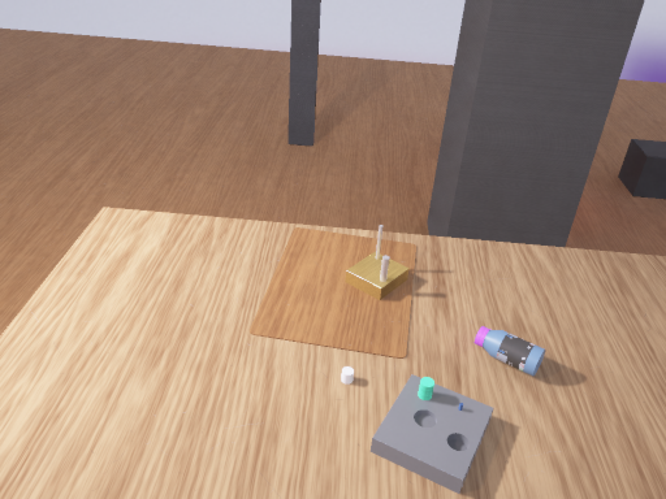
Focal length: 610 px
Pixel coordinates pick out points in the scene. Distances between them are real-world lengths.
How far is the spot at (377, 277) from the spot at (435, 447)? 356 millimetres.
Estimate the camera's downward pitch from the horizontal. 33°.
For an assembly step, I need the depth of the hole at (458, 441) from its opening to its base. 13 millimetres.
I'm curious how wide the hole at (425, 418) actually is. 30 millimetres.
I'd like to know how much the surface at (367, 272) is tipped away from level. 1°.
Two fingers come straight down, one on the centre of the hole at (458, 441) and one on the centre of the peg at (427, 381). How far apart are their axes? 82 millimetres.
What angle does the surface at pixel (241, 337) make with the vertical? 90°.
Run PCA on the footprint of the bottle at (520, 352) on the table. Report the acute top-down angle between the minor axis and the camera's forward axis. 36°.
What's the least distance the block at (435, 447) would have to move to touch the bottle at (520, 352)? 108 millimetres.
